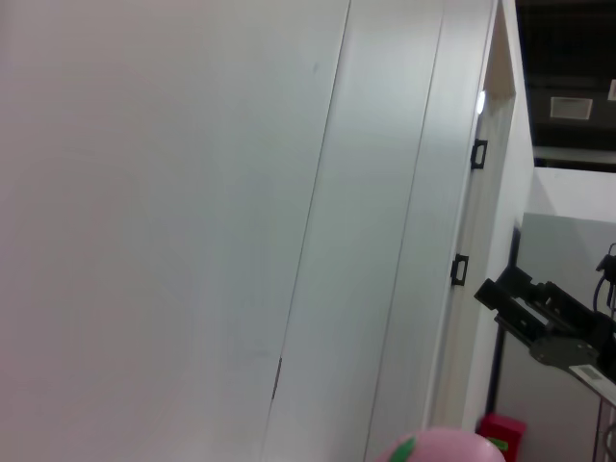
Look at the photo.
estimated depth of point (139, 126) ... 35.5 cm
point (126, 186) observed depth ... 35.3 cm
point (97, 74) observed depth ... 32.3 cm
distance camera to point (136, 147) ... 35.5 cm
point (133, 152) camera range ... 35.4 cm
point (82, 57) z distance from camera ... 31.4 cm
